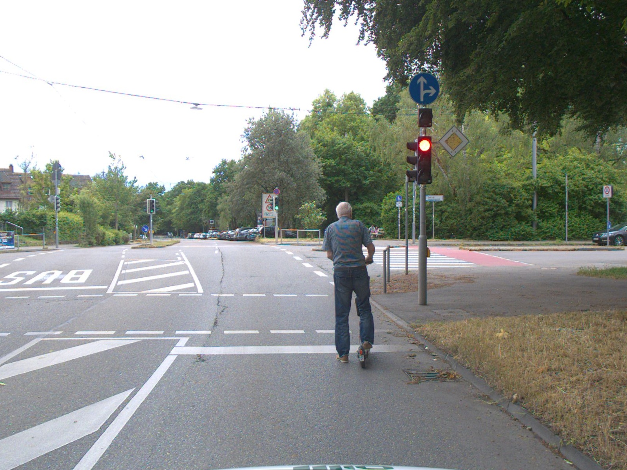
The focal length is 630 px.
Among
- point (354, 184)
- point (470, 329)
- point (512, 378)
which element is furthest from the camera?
point (354, 184)

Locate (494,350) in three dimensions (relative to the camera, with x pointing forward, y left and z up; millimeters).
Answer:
(6755, -1925, -1174)

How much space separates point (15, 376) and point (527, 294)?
10.2 metres

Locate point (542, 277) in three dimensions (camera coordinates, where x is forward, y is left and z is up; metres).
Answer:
(17.48, -6.32, -1.11)

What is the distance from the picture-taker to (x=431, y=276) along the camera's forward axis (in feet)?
60.9

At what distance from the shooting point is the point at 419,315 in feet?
35.1

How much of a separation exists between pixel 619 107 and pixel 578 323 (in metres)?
11.8

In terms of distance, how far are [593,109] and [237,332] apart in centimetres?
1353

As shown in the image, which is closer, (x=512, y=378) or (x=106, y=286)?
(x=512, y=378)

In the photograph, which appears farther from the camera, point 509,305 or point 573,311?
point 509,305

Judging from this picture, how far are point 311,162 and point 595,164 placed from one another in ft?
70.5

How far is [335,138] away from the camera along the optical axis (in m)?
61.4

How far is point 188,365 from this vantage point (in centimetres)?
702

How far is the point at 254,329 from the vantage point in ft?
31.6

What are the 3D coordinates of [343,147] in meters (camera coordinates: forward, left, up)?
(60.20, -2.84, 7.93)

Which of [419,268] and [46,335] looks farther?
[419,268]

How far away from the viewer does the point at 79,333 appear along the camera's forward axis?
29.5ft

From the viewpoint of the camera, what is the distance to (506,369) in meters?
6.08

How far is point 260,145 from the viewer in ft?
171

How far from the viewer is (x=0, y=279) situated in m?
17.8

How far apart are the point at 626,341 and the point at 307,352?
11.8 ft

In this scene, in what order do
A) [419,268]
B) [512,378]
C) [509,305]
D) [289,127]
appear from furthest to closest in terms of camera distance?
1. [289,127]
2. [419,268]
3. [509,305]
4. [512,378]

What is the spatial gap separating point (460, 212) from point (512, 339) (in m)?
37.6
